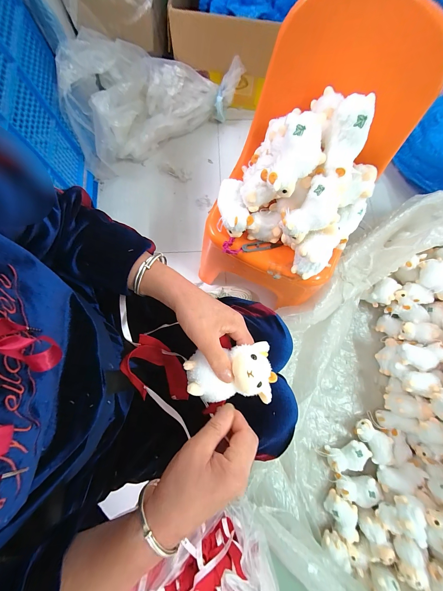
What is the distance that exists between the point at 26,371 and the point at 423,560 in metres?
0.939

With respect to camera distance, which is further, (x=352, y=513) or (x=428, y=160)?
(x=428, y=160)

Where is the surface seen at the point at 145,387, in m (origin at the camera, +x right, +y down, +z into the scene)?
(-0.113, 0.135, 0.341)

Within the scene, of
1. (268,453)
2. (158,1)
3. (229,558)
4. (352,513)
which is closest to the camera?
(268,453)

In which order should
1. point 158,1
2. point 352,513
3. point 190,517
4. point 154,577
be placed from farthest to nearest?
point 158,1 > point 352,513 > point 154,577 > point 190,517

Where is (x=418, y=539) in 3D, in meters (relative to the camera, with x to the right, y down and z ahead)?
(0.483, 0.598, 0.564)

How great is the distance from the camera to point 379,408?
758 millimetres

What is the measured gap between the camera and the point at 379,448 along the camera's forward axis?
2.268 ft

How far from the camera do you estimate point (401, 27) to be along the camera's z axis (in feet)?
1.126

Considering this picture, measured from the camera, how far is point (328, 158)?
1.307ft

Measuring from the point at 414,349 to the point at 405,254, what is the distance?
283mm

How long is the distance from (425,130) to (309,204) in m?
0.820

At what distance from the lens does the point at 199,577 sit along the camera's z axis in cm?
40.8

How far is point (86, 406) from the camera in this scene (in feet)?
0.960

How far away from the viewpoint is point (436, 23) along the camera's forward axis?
1.057 feet

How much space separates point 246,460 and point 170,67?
107.0 cm

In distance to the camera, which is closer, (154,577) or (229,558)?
(154,577)

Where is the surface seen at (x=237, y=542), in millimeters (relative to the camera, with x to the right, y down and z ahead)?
(33, 507, 473)

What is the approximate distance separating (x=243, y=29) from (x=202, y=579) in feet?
4.542

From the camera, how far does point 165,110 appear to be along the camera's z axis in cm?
81.9

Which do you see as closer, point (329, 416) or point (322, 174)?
point (322, 174)

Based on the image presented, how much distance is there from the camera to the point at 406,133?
1.495ft

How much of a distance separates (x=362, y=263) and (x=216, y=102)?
2.663 feet
